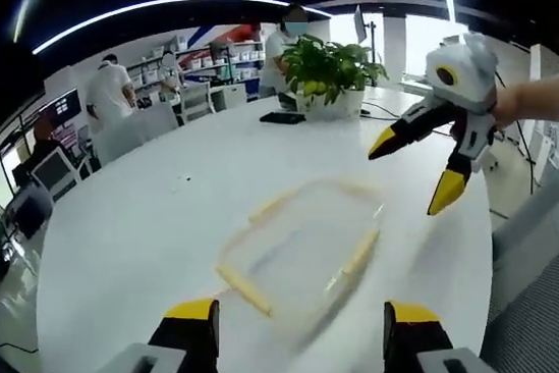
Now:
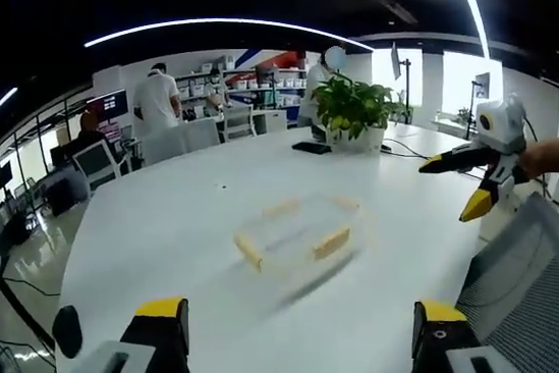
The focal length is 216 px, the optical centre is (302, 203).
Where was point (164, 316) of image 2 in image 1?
on the gripper
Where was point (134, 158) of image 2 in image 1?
[93, 159]
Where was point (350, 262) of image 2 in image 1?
[371, 264]
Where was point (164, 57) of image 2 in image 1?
[114, 48]
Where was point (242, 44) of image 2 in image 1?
[193, 22]
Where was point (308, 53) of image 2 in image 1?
[263, 24]
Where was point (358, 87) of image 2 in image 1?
[332, 47]
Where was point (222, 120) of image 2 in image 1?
[179, 103]
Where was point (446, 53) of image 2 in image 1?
[409, 17]
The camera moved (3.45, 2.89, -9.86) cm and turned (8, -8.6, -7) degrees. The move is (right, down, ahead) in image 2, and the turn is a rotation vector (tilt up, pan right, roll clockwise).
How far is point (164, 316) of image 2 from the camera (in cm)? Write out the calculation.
Same point in image 1: it moves with the camera, so can't triangulate
Depth ≈ 7.9 cm
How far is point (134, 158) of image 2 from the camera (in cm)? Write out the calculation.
Same point in image 1: (93, 159)
Lens distortion: too large to triangulate
Depth ≈ 198.0 cm
